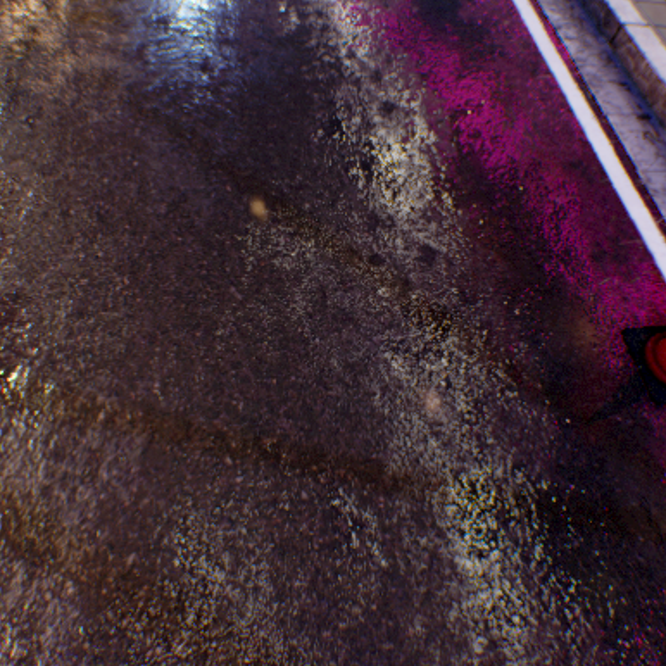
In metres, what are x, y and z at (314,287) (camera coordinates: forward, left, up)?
(2.63, 0.09, 0.23)

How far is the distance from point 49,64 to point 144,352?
2016 mm

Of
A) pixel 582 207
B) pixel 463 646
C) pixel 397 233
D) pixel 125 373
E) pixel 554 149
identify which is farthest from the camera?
pixel 554 149

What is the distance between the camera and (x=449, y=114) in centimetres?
346

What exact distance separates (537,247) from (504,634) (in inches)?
73.9

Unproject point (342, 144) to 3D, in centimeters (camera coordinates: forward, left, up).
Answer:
(316, -6, 112)

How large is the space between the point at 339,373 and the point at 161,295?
2.86 ft

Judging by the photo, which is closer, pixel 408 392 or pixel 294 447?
pixel 294 447

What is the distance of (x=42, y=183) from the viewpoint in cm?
268

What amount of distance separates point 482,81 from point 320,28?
3.92ft

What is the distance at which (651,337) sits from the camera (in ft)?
8.95

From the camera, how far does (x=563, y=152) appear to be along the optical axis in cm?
345

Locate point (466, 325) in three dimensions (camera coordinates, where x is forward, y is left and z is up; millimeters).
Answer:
(2664, -646, 47)

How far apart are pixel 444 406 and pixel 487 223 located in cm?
116

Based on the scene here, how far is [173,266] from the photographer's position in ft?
8.42

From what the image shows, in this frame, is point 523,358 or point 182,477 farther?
point 523,358

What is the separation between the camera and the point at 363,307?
2619mm

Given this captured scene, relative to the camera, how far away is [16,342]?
7.45ft

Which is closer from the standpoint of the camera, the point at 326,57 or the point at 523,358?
the point at 523,358

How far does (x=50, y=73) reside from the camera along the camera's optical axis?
10.1 feet

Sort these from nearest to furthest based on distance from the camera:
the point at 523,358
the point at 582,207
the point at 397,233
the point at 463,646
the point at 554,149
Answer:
1. the point at 463,646
2. the point at 523,358
3. the point at 397,233
4. the point at 582,207
5. the point at 554,149

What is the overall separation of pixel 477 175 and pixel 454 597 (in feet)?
7.38

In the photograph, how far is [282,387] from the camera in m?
2.36
